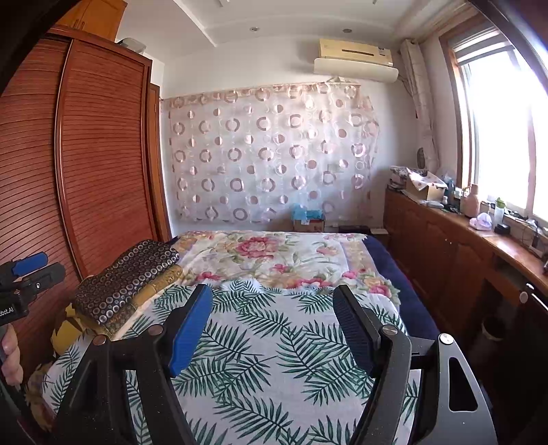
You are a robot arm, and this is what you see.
[INFO] the palm-leaf sheet located at column 274, row 342 distance from lens: 0.32 m.
[INFO] pixel column 295, row 122 depth estimate: 1.82 m.
[INFO] nearer to lens (pixel column 278, row 400 / pixel column 431, row 232): Pixel column 278, row 400.
[INFO] line length pixel column 431, row 232 to pixel column 295, row 122: 1.51 m.
[INFO] distance from camera to pixel column 266, row 128: 1.86 m.
[INFO] depth to pixel column 440, row 181: 1.30 m.
[INFO] d(pixel column 263, row 112, the palm-leaf sheet located at column 274, row 342): 2.01 m.
[INFO] pixel column 263, row 112 observed depth: 1.81 m.
